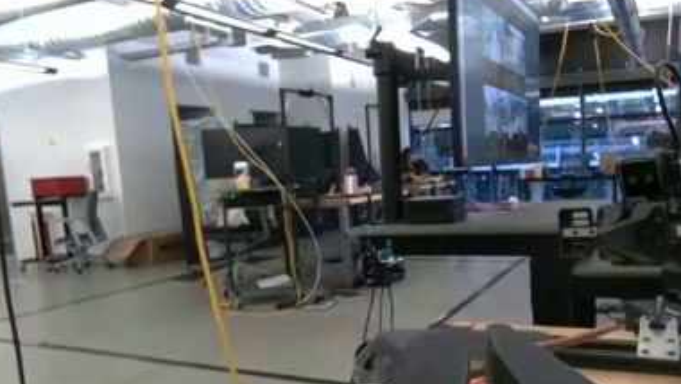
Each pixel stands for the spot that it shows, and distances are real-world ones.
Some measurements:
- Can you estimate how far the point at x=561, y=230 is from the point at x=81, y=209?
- 678.6 cm
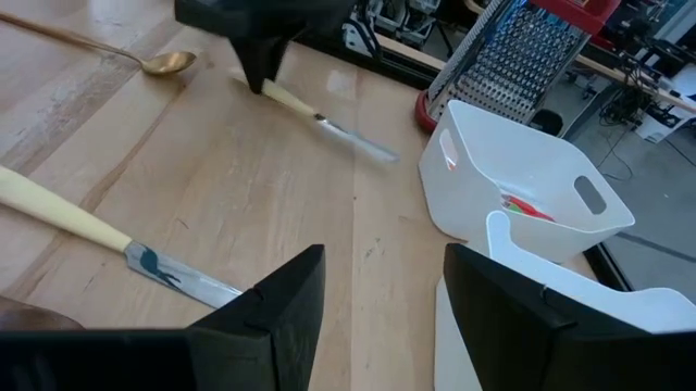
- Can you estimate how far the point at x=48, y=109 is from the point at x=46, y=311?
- 18.4 cm
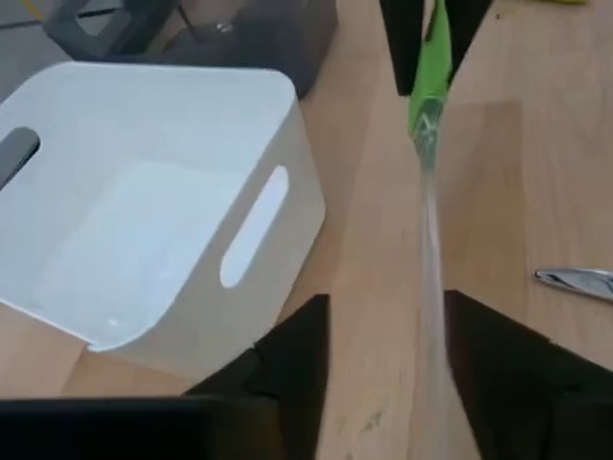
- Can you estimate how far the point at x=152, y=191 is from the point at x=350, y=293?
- 16.6 cm
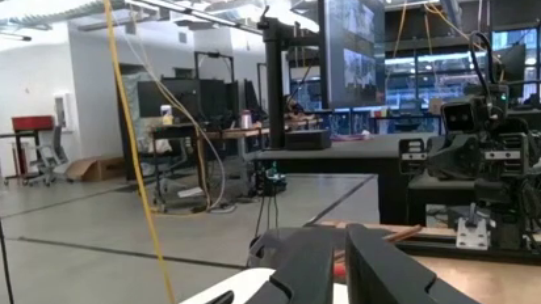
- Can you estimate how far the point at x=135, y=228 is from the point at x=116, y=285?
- 128.2 cm
